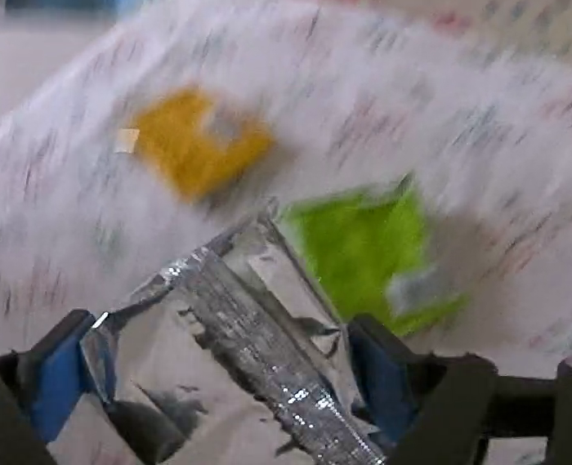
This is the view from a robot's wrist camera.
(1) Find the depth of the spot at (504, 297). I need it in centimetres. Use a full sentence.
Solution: The spot at (504, 297) has a depth from the camera of 28.7 centimetres.
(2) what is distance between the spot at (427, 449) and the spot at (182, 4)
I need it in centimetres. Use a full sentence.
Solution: The actual distance between the spot at (427, 449) and the spot at (182, 4) is close to 46.2 centimetres.
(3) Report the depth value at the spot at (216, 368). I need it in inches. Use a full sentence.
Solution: The range from the camera to the spot at (216, 368) is 5.1 inches.
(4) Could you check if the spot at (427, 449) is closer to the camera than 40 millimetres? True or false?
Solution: false
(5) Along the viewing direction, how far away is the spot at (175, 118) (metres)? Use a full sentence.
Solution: The camera sees the spot at (175, 118) at a depth of 0.359 metres.
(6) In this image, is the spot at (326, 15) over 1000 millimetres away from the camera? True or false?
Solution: false
